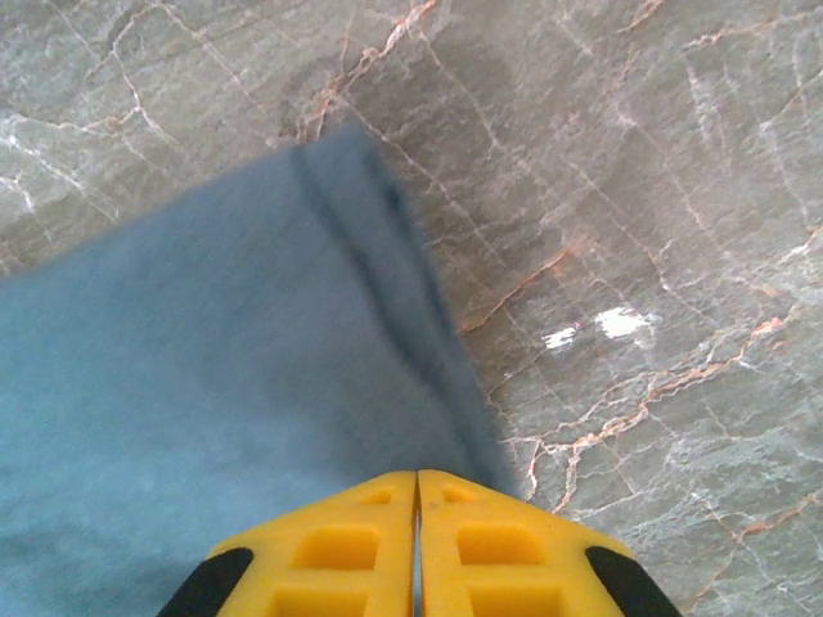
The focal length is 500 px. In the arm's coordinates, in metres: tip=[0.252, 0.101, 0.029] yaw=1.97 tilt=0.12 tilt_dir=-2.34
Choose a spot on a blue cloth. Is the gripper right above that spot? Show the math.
Blue cloth: at (247, 354)
Going straight down, the gripper lands at: (421, 454)
Gap right in the image: about -0.034 m
Gap up in the image: about 0.023 m
Image right, in the arm's axes = (cos(yaw), sin(yaw)) = (cos(1.97), sin(1.97)) = (-0.389, 0.921)
Image up, in the arm's axes = (-sin(yaw), cos(yaw)) = (-0.921, -0.389)
Move = gap right * image right + gap up * image up = -0.034 * (-0.389, 0.921) + 0.023 * (-0.921, -0.389) = (-0.008, -0.040) m
New position = tip + move = (0.252, 0.101) + (-0.008, -0.040) = (0.244, 0.061) m
Distance to move = sqrt((-0.008)^2 + (-0.040)^2) = 0.041 m
Lined up (within 0.02 m)? 0.041 >= 0.02, so no
